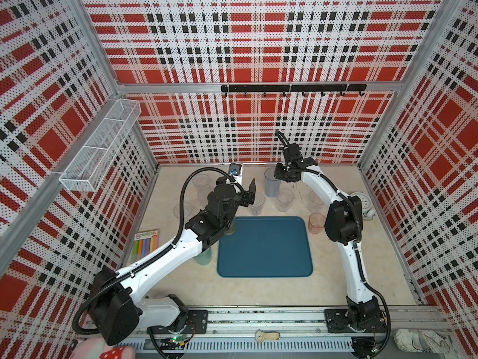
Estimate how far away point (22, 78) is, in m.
0.550
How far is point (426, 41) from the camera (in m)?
0.781
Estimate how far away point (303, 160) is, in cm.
78.0
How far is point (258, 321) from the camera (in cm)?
76.1
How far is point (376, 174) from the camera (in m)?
1.144
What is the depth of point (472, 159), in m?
0.656
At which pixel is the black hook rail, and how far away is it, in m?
(341, 88), 0.903 m
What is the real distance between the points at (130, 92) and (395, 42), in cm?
106.1
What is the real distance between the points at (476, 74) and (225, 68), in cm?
80.6
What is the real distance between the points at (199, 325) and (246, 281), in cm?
21.2
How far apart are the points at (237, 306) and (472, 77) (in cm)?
104.9
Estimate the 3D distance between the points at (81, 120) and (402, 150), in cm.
125.7
